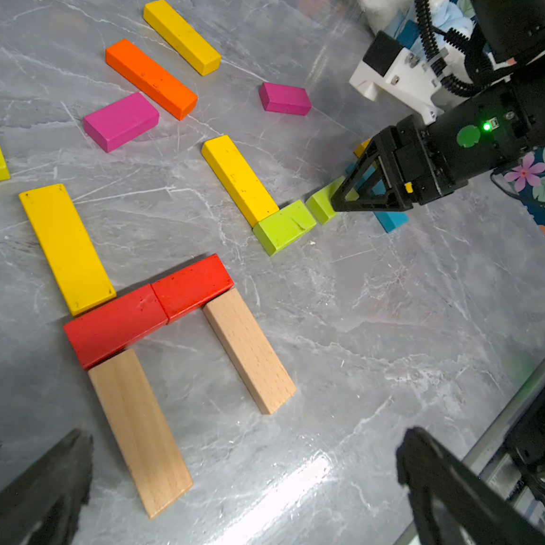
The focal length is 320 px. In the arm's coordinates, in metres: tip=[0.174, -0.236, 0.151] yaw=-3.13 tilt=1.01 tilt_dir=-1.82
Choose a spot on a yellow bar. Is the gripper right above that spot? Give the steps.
Yellow bar: at (65, 247)
Where the gripper would land: (177, 444)
Error right in the image: about -0.090 m
Error up in the image: about 0.113 m
Image right, in the arm's axes = (cos(yaw), sin(yaw)) = (cos(-3.13), sin(-3.13)) = (-1.000, -0.012)
Image up, in the arm's axes = (-sin(yaw), cos(yaw)) = (0.012, -1.000)
Move = error right * image right + error up * image up = -0.090 * (-1.000, -0.012) + 0.113 * (0.012, -1.000) = (0.091, -0.112) m
Goal = tip + move = (0.174, -0.236) + (0.091, -0.112) = (0.265, -0.348) m
Length of the move = sqrt(0.091^2 + (-0.112)^2) = 0.144 m
Lined up (within 0.02 m)? 0.144 >= 0.02, so no
